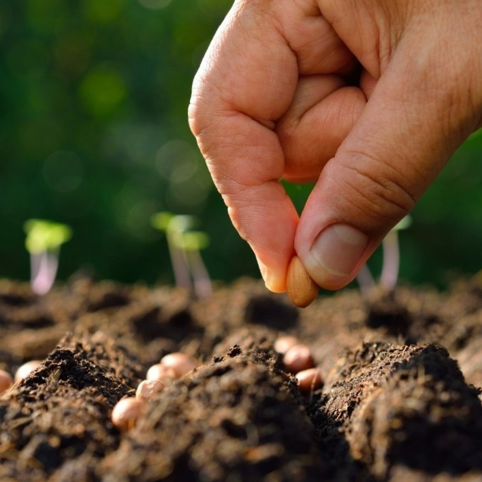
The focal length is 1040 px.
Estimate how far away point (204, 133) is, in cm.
25.1
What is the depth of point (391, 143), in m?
0.22
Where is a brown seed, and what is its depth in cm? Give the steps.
Location: (300, 284)
Edge pixels: (293, 256), (306, 306)
Apparent span = sqrt((306 - 293)**2 + (306 - 256)**2) = 52 px
Physical span ~ 1.2 cm
Distance = focal length * physical span / apparent span = 1040 * 1.2 / 52 = 24.0 cm
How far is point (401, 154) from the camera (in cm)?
21.8
